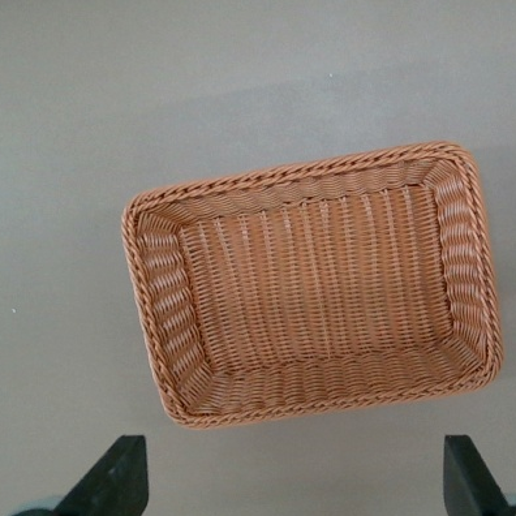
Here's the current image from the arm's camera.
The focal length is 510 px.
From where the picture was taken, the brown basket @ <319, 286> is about 542 millimetres away.
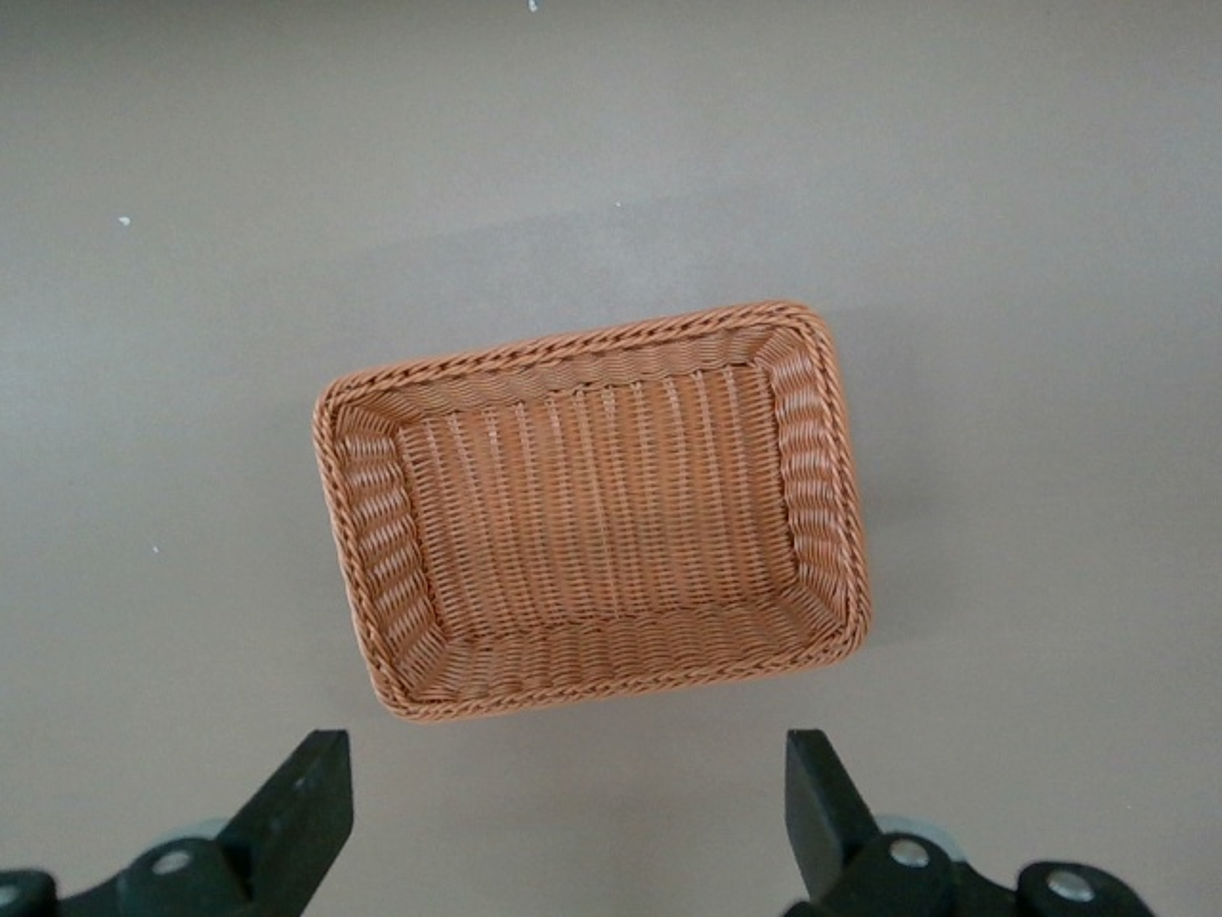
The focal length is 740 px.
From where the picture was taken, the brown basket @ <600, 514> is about 543 millimetres away.
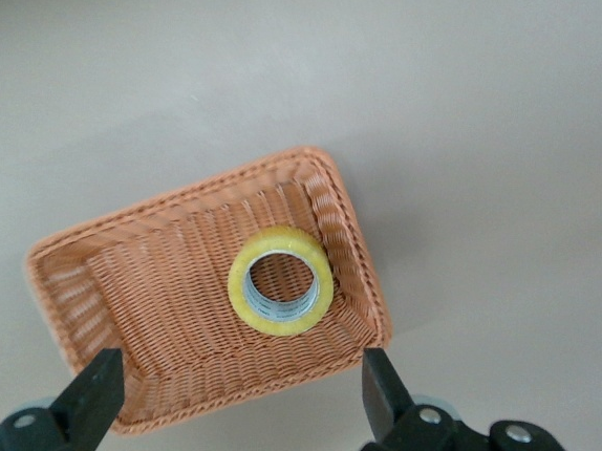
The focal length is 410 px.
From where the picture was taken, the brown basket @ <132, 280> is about 480 millimetres away.
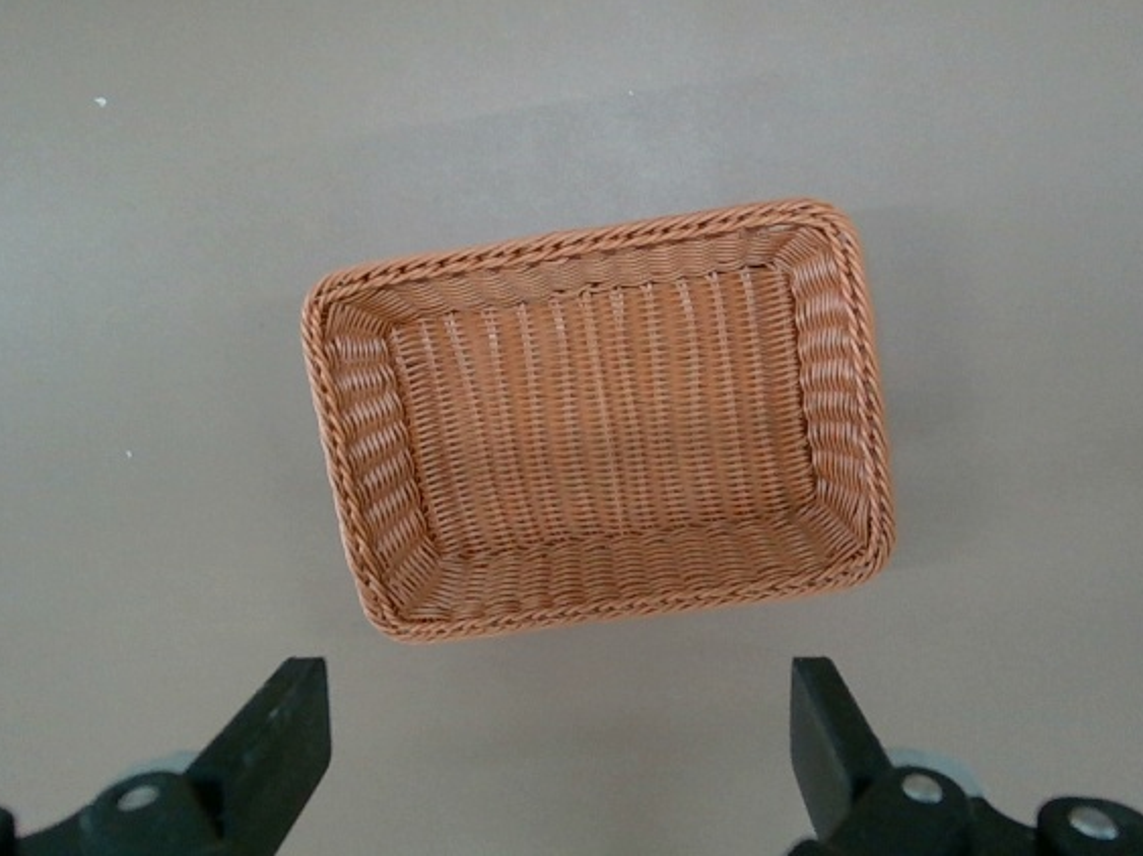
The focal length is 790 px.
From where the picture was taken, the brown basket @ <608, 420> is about 540 millimetres away.
